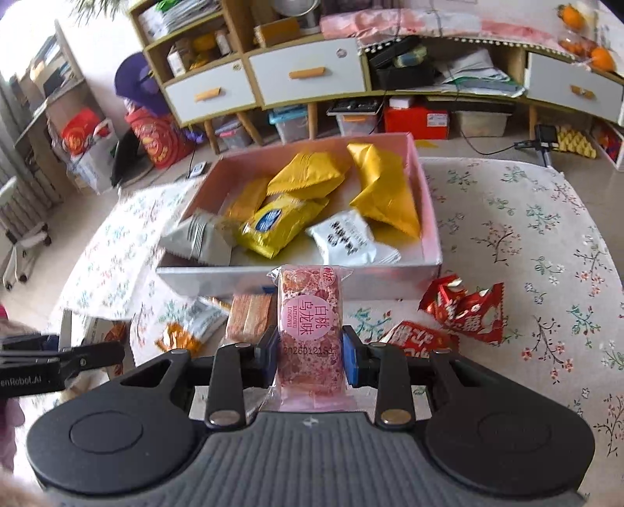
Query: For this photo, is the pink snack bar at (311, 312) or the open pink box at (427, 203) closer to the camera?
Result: The pink snack bar.
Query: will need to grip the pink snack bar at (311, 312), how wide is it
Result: It's about 2.8 centimeters across.
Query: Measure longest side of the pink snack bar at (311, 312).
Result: Approximately 6.0 centimeters.
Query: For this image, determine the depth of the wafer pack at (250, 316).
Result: Approximately 22.6 centimeters.
